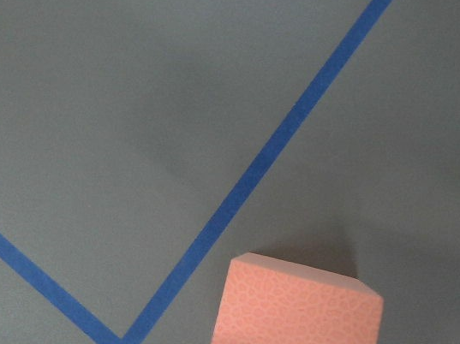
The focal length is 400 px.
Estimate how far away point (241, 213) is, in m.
0.226
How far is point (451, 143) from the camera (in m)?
0.224
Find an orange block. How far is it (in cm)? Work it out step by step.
Location: (283, 310)
Edge pixels: (221, 303), (377, 334)
Apparent size = √((377 - 221)² + (334 - 303)²) = 159 px
Real size ≈ 6.2 cm
Distance = focal length · real size / apparent size = 400 · 6.2 / 159 = 15.6 cm
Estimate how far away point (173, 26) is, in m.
0.249
